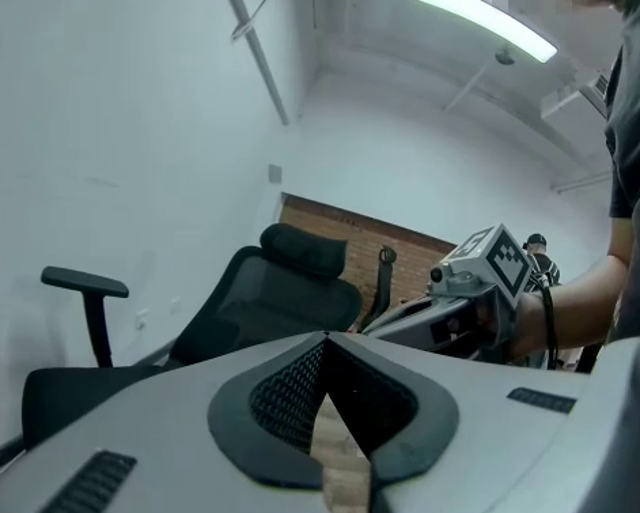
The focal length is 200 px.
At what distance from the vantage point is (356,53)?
64.51 inches

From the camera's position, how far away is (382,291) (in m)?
1.821

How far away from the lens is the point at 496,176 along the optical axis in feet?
6.725

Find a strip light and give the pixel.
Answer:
(484,12)

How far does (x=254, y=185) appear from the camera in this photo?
1842 millimetres

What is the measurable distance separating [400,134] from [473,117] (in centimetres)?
114.7

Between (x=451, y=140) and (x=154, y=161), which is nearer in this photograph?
(x=154, y=161)

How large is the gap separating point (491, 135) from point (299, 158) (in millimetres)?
2604

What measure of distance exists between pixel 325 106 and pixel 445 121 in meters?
1.523

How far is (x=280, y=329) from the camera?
0.646m

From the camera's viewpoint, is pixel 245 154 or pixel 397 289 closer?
pixel 245 154

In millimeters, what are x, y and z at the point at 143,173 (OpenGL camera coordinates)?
(-764, 333, -682)

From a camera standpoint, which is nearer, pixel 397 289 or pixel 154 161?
pixel 154 161

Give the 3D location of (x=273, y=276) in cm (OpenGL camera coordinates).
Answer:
(-16.7, -7.5, -74.2)

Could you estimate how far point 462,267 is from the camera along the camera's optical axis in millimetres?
194

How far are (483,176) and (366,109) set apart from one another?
1705 millimetres

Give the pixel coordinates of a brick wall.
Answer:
(347, 236)

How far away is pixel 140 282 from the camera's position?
0.859 meters

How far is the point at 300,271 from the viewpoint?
2.422 feet
